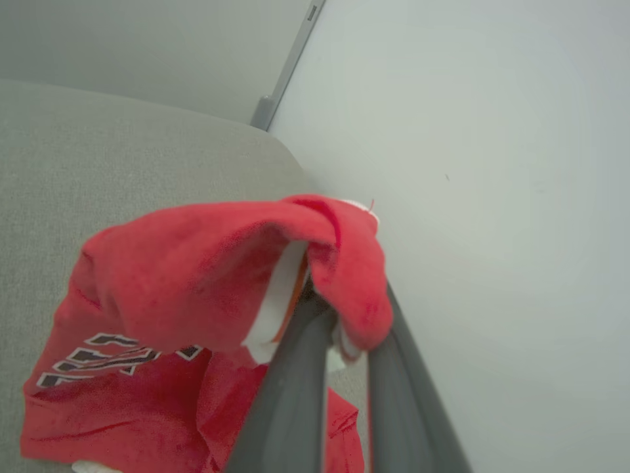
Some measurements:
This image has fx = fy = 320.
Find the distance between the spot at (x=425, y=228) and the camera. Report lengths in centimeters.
51.2 centimeters or so.
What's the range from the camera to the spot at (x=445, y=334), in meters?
Around 0.485 meters.
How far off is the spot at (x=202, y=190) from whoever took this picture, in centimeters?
About 45.2 centimeters from the camera.
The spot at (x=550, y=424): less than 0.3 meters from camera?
no
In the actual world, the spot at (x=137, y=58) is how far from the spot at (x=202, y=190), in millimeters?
roughly 594 millimeters
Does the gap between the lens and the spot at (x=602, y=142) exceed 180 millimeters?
yes
